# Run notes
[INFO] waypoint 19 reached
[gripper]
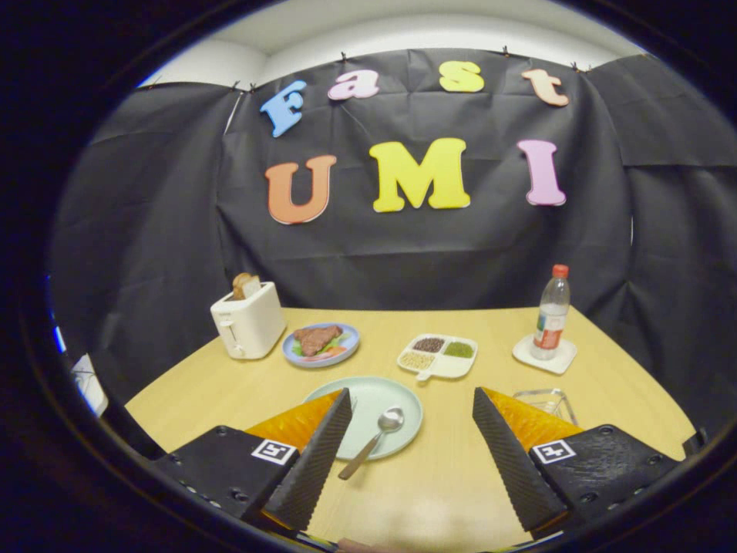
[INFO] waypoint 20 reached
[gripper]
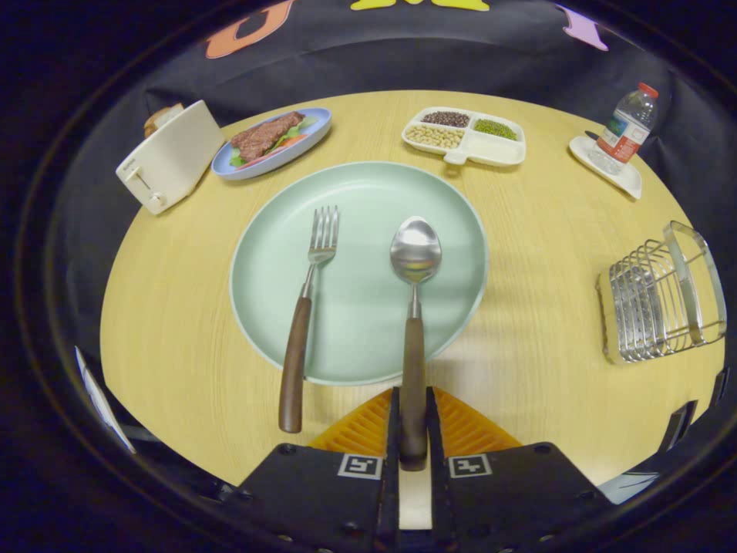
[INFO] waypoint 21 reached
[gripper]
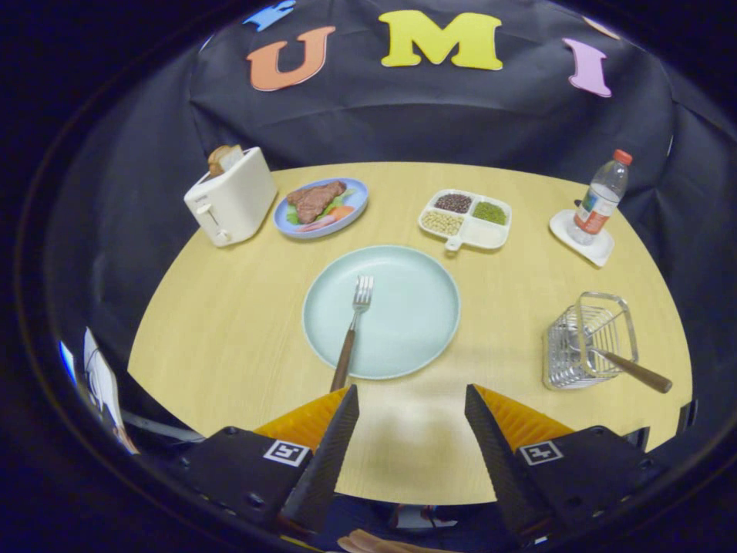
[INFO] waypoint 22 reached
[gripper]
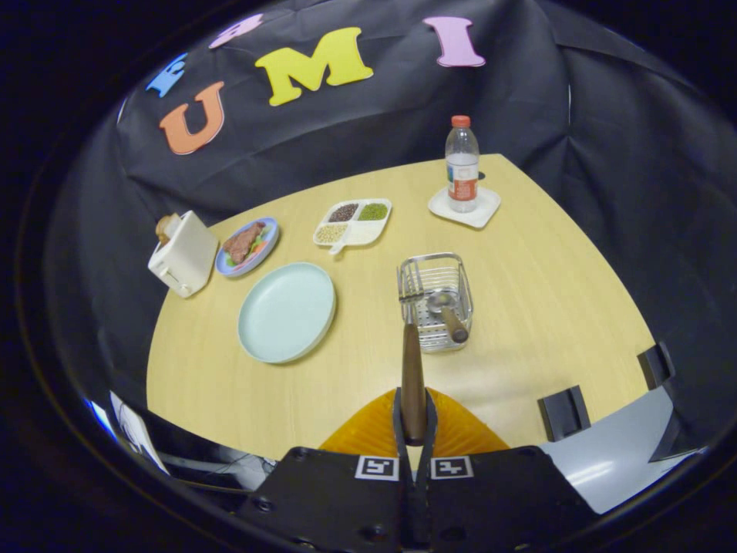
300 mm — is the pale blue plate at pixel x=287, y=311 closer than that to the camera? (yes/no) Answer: no
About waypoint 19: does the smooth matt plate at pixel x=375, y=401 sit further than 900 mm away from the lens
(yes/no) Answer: no
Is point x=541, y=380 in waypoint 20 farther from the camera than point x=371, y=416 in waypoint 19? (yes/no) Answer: no
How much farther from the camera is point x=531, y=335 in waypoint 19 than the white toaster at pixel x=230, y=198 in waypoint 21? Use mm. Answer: 96
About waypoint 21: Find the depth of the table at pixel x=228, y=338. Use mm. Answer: 347
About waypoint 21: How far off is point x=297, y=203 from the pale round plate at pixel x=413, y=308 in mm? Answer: 355
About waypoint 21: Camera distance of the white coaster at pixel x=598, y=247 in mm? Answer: 321
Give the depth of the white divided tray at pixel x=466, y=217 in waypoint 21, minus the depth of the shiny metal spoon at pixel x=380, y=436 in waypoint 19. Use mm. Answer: 122
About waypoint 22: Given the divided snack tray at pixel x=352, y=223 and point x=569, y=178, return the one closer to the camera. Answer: divided snack tray at pixel x=352, y=223
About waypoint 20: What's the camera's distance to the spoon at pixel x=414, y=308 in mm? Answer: 162
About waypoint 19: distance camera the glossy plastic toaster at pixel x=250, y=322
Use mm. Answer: 543
